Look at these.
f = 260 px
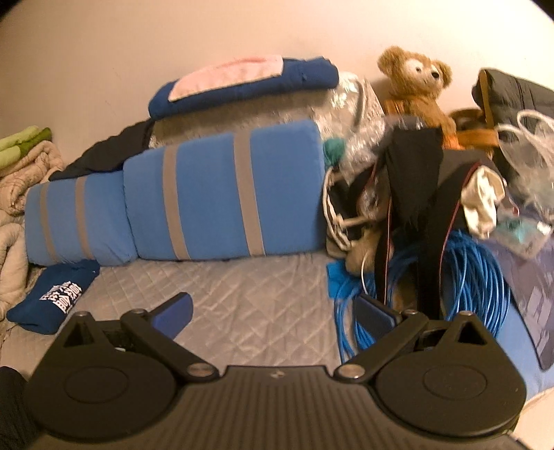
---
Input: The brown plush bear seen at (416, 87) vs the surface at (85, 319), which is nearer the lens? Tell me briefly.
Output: the surface at (85, 319)
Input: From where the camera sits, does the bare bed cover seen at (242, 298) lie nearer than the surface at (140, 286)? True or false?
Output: True.
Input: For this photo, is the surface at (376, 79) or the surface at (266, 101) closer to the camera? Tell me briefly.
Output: The surface at (266, 101), by the look of it.
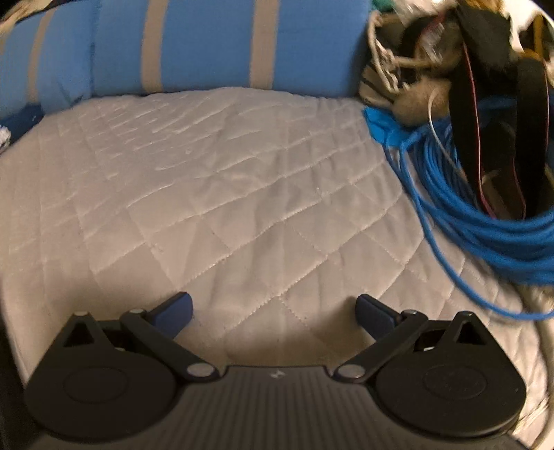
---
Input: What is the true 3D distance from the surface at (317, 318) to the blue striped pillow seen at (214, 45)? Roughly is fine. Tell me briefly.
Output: Best guess: 436 mm.
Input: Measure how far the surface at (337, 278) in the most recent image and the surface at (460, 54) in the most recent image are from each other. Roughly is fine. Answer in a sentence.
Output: My estimate is 398 mm.
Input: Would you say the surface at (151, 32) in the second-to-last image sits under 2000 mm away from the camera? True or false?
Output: True.
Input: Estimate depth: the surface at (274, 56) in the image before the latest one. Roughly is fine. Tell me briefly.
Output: About 695 mm.
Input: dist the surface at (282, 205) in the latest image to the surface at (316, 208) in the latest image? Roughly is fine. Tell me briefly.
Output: Around 29 mm.
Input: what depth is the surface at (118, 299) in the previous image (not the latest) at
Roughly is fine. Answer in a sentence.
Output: That's 595 mm.
